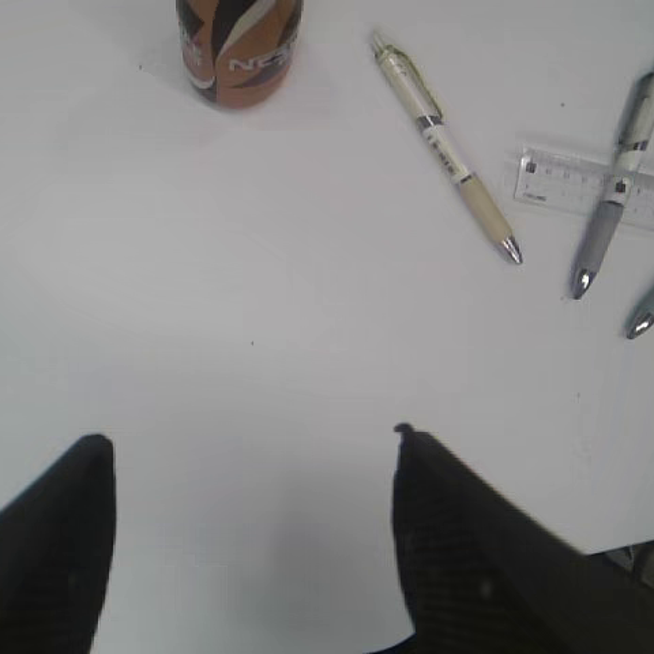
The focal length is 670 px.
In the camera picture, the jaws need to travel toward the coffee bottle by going up.
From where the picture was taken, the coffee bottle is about 12 in away.
